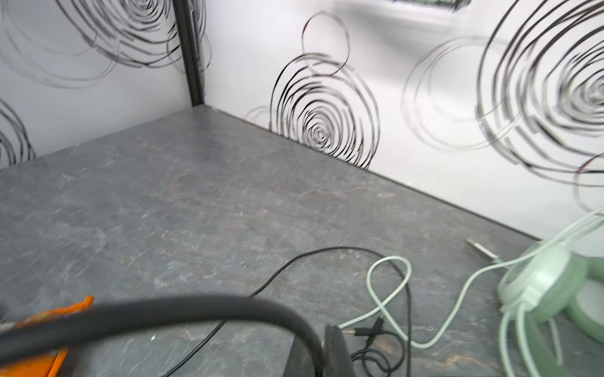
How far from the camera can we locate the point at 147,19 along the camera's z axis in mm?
671

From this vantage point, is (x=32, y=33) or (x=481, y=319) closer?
(x=481, y=319)

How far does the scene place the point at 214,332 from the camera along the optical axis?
29.3cm

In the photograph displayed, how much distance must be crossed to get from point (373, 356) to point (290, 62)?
59.6 cm

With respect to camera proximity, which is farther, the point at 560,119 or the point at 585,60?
the point at 560,119

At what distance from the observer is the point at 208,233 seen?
15.96 inches

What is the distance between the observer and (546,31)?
0.362m

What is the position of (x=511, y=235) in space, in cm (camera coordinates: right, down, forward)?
(38.4, 8.1, 44.5)

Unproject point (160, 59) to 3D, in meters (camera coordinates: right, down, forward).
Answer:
(-0.381, -0.327, 0.727)

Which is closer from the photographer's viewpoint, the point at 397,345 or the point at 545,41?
the point at 397,345

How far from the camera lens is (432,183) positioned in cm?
54.6

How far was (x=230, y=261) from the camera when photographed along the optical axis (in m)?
0.368

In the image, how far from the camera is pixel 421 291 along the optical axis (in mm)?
347

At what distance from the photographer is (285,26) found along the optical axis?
0.604m

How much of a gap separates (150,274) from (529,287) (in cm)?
46.4

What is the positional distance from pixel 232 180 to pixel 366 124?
0.318 m

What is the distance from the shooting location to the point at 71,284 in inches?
13.01

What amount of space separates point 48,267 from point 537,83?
0.745 metres

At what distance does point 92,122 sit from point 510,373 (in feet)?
2.898

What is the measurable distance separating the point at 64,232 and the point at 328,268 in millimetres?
386

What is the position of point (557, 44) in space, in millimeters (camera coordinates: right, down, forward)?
(378, -199, 361)

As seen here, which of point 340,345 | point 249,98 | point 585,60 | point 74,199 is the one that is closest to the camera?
point 340,345

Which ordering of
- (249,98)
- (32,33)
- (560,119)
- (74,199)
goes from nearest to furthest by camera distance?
(560,119)
(74,199)
(32,33)
(249,98)
